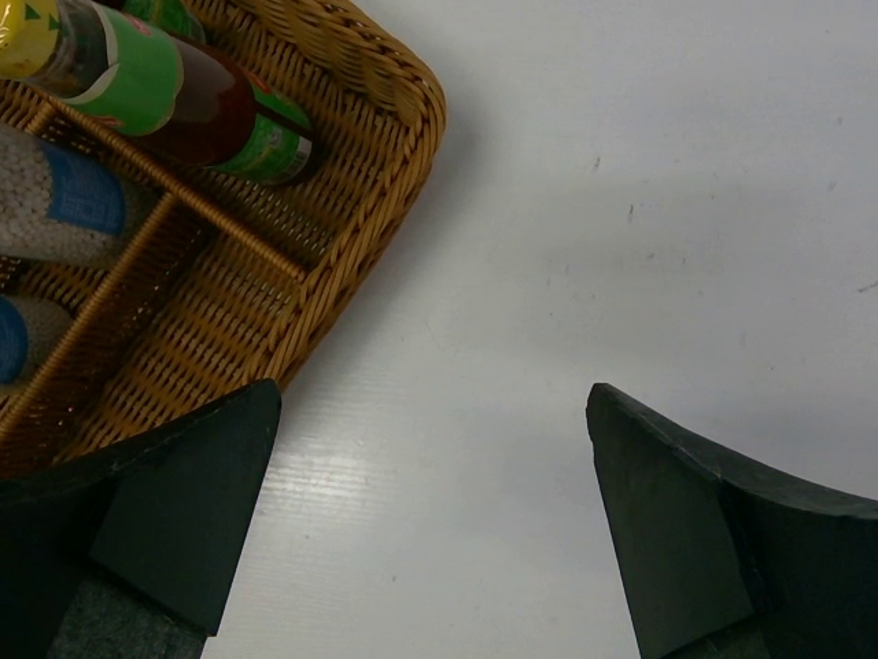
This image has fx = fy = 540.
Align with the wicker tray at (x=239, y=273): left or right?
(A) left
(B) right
A
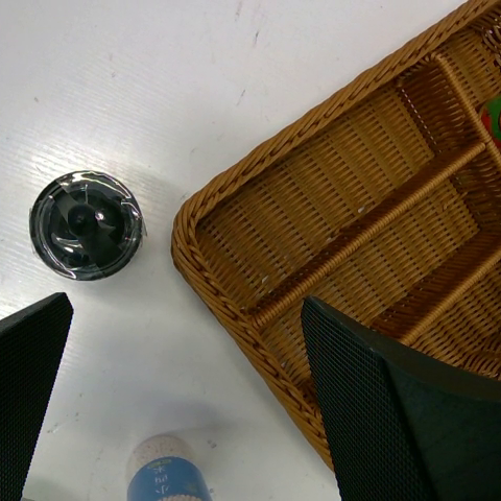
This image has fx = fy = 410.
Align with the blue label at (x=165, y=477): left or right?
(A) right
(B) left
B
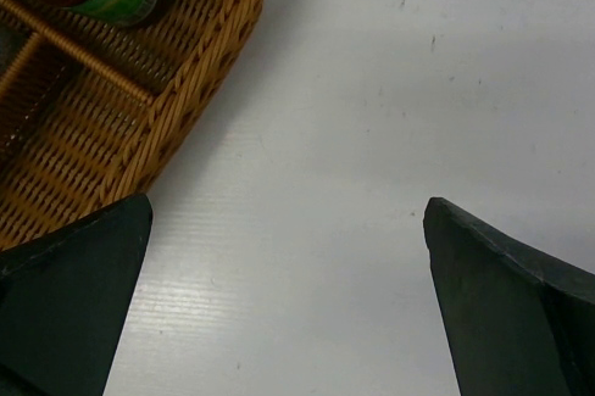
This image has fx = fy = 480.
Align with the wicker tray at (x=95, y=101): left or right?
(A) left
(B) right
A
